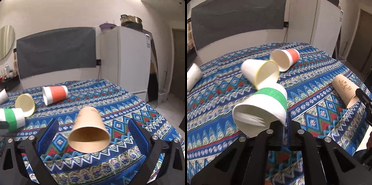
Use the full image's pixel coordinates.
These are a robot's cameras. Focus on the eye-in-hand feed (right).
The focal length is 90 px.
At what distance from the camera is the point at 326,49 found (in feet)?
2.834

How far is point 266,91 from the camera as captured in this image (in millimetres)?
113

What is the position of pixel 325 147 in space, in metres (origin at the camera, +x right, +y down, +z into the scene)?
(0.035, 0.043, 0.052)

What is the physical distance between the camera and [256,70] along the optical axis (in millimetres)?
168

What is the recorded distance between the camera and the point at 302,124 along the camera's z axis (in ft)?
0.538

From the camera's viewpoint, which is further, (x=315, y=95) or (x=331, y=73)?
(x=331, y=73)

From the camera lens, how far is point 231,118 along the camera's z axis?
162 millimetres

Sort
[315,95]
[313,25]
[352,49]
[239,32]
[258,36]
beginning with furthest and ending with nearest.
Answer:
[352,49]
[258,36]
[239,32]
[313,25]
[315,95]

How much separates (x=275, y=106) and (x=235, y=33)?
1.068 m

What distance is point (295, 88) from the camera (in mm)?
230

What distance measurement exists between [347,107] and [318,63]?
0.224m

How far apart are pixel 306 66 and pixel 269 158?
0.311m

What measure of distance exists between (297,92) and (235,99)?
15.7 centimetres

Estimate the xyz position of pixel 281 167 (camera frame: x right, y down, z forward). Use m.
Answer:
(0.001, 0.124, 0.106)

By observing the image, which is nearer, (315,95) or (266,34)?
(315,95)

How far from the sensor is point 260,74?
7.40 inches

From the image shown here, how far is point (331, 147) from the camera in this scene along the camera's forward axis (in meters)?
0.049
